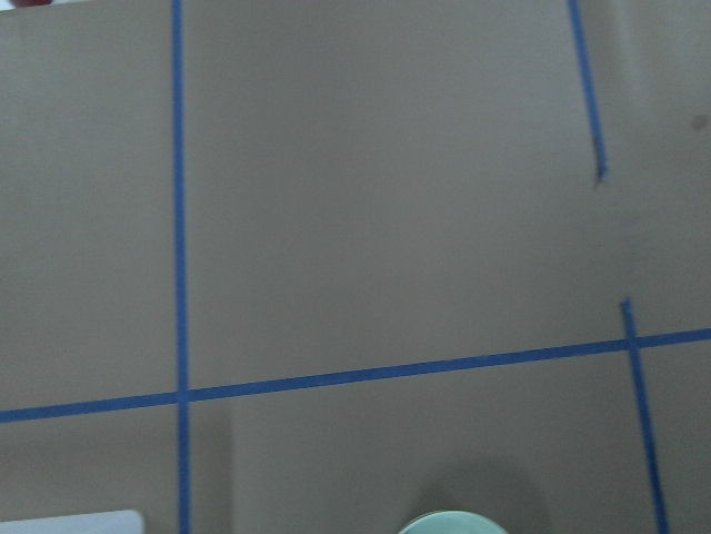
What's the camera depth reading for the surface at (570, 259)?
46.4 cm
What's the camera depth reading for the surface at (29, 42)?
50.1 cm
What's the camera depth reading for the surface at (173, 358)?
45.1 cm
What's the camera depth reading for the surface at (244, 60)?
49.7 cm
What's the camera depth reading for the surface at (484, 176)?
47.7 cm
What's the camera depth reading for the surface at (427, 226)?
46.9 cm
